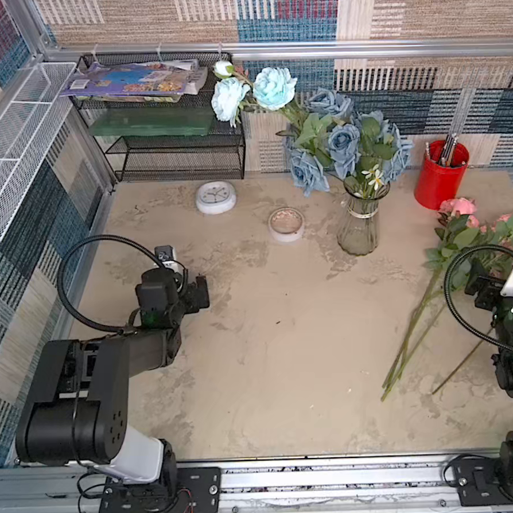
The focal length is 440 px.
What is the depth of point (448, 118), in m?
1.146
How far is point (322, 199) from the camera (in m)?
1.189
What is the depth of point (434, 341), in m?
0.921
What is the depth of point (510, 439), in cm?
70.1
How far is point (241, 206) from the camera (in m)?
1.158
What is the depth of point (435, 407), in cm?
83.9
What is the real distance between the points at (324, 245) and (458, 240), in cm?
31.3
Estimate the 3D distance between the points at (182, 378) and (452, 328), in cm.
57.6
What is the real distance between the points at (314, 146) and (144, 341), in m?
0.433
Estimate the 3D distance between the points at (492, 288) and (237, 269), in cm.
56.0
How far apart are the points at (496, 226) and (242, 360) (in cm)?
65.0
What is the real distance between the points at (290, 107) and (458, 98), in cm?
55.2
